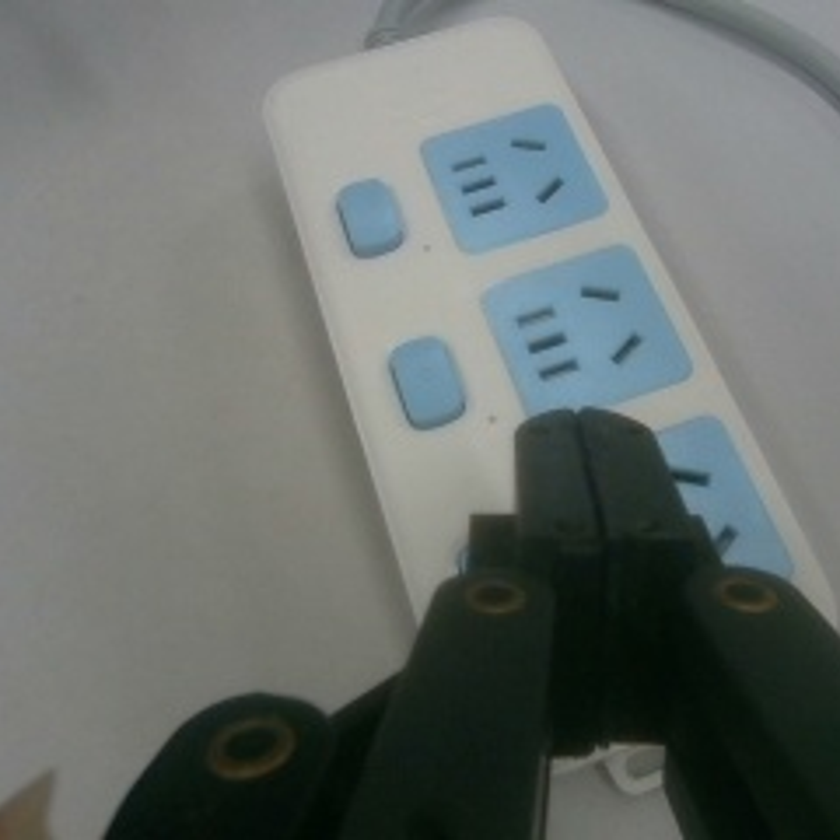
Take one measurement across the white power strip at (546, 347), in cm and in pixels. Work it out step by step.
Actual span: about 6.9 cm
Edge pixels: (354, 406), (682, 307)
Span in pixels = sqrt((682 - 354)^2 + (406 - 307)^2) = 343 px
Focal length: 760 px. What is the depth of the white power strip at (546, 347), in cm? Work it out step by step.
Depth = focal length * actual span / span in pixels = 760 * 6.9 / 343 = 15.3 cm
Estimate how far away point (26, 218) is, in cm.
20.1
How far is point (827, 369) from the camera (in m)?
0.181
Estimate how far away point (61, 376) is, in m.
0.183
